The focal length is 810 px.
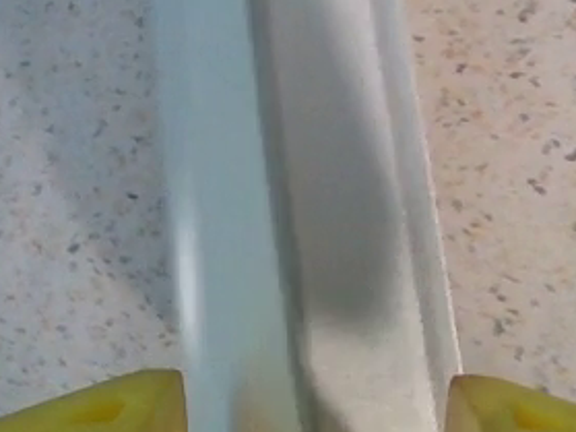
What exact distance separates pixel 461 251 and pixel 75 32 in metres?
0.15

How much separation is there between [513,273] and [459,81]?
0.05 meters

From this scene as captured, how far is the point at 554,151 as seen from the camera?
0.19 meters

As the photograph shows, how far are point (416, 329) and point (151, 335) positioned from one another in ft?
0.52

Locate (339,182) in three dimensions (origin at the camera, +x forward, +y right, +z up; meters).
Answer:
(0.105, 0.007, 0.004)

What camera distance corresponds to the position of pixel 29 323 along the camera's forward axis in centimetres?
27.9

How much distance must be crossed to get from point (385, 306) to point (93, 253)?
17.6 cm

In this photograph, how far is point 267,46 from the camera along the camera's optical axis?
97mm

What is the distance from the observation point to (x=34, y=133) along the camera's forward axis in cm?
27.9

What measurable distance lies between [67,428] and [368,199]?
48 millimetres

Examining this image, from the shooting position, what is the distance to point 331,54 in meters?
0.10

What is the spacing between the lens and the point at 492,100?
7.89 inches

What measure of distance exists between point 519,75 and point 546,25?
14mm

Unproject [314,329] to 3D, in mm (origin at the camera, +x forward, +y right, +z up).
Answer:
(102, 3, -14)

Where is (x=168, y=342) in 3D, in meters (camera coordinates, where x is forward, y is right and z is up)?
(0.250, -0.036, -0.037)

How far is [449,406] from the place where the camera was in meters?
0.09

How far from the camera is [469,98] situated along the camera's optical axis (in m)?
0.20

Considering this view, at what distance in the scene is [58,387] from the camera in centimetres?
27.2
